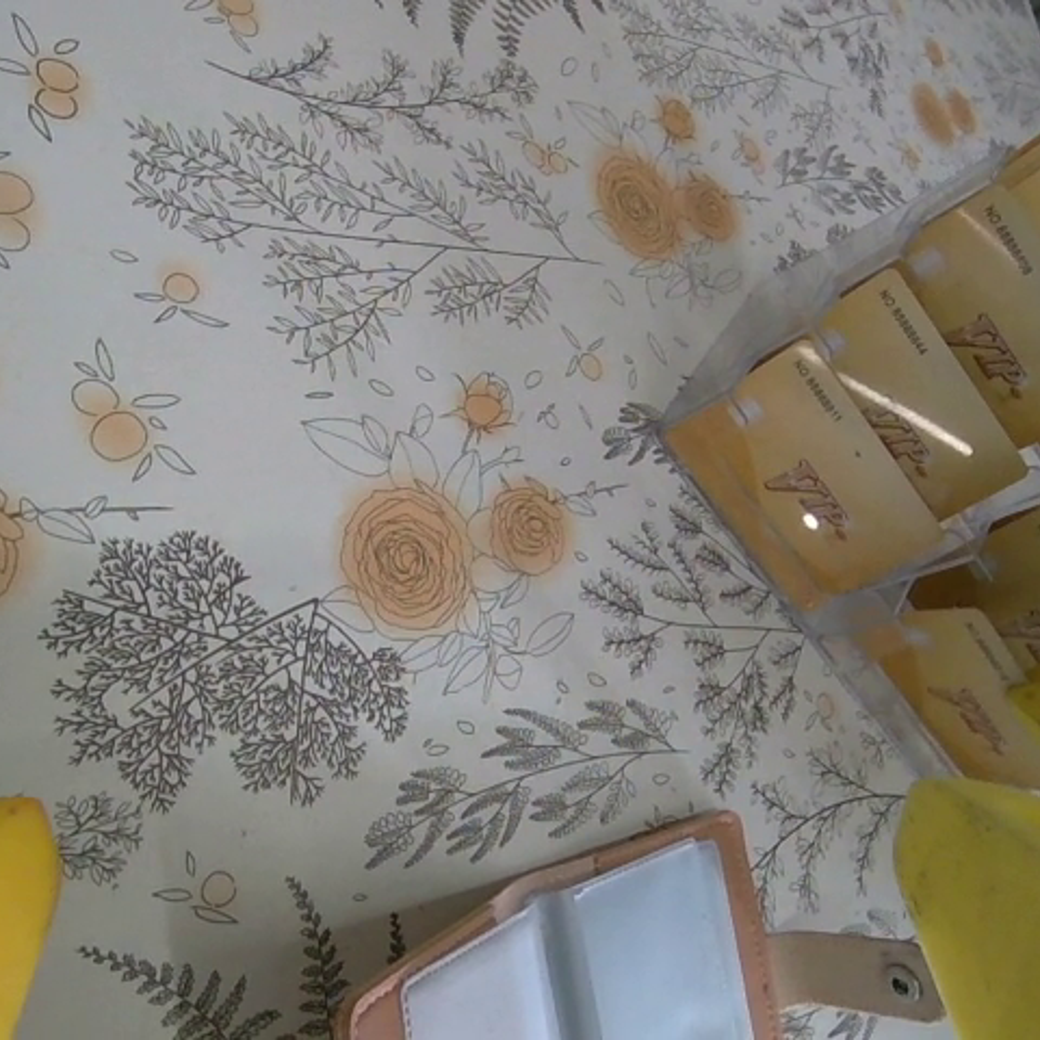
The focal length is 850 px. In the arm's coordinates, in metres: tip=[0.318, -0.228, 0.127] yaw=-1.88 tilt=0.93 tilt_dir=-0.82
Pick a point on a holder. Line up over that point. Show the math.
Holder: at (655, 950)
Going straight down, the gripper lands at: (194, 822)
Error right in the picture ≈ 0.125 m
Error up in the picture ≈ -0.036 m
Picture right, in the arm's axes = (cos(yaw), sin(yaw)) = (cos(-1.88), sin(-1.88)) = (-0.304, -0.953)
Picture up, in the arm's axes = (-sin(yaw), cos(yaw)) = (0.953, -0.304)
Move = error right · picture right + error up · picture up = 0.125 · (-0.304, -0.953) + (-0.036) · (0.953, -0.304) = (-0.072, -0.108) m
New position = tip + move = (0.318, -0.228) + (-0.072, -0.108) = (0.246, -0.336) m
Length of the move = √((-0.072)² + (-0.108)²) = 0.130 m
Already lined up (within 0.02 m)? 0.130 ≥ 0.02, so no
